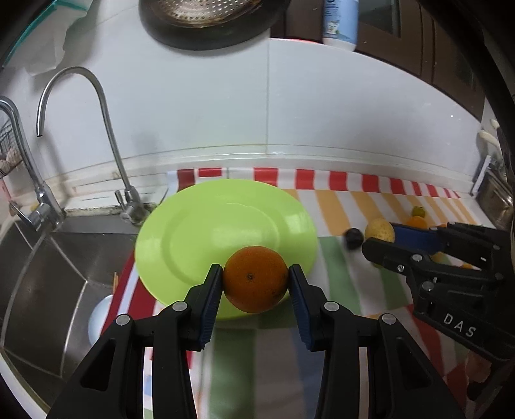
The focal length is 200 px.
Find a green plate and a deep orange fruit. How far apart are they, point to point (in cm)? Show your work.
Green plate: at (192, 232), depth ≈ 24.7 cm
Deep orange fruit: at (255, 278), depth ≈ 10.6 cm
Gap in the image plane ≈ 8.3 cm
Depth gap = 24.7 − 10.6 = 14.1 cm
Distance = √(gap in the image plane² + depth gap²) = √(8.3² + 14.1²) = 16.4 cm
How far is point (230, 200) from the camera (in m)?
0.291
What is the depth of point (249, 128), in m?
0.303
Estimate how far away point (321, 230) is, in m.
0.258
